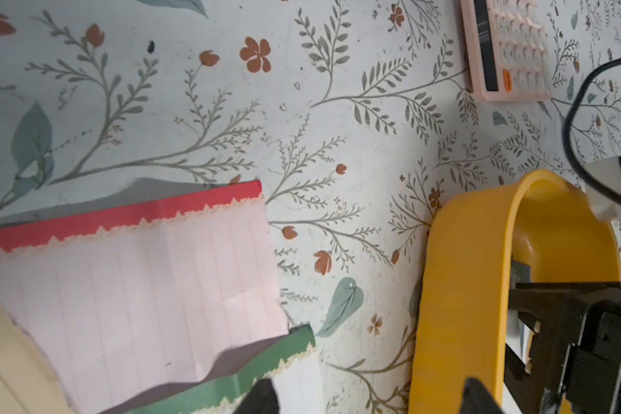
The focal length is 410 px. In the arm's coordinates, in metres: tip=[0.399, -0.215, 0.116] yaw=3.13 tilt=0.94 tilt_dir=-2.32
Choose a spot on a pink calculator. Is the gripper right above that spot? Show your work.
Pink calculator: at (505, 37)
Going straight down, the gripper lands at: (209, 336)
Offset right in the picture ≈ 0.212 m
Offset up in the picture ≈ 0.182 m
Picture right, in the arm's axes = (cos(yaw), sin(yaw)) = (cos(3.13), sin(3.13)) = (-1.000, 0.012)
Picture up, in the arm's axes = (-sin(yaw), cos(yaw)) = (-0.012, -1.000)
Move = offset right * picture right + offset up * picture up = 0.212 * (-1.000, 0.012) + 0.182 * (-0.012, -1.000) = (-0.214, -0.179) m
Goal = tip + move = (0.399, -0.215) + (-0.214, -0.179) = (0.185, -0.394) m
Distance to move = sqrt((-0.214)^2 + (-0.179)^2) = 0.279 m
Lined up (within 0.02 m)? 0.279 >= 0.02, so no
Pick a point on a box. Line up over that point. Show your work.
Box: at (465, 283)
Going straight down, the gripper lands at: (209, 336)
Offset right in the picture ≈ 0.117 m
Offset up in the picture ≈ 0.014 m
Picture right, in the arm's axes = (cos(yaw), sin(yaw)) = (cos(3.13), sin(3.13)) = (-1.000, 0.012)
Picture up, in the arm's axes = (-sin(yaw), cos(yaw)) = (-0.012, -1.000)
Move = offset right * picture right + offset up * picture up = 0.117 * (-1.000, 0.012) + 0.014 * (-0.012, -1.000) = (-0.117, -0.013) m
Goal = tip + move = (0.399, -0.215) + (-0.117, -0.013) = (0.282, -0.228) m
Distance to move = sqrt((-0.117)^2 + (-0.013)^2) = 0.118 m
Lined up to begin with (within 0.02 m)? 0.118 >= 0.02, so no
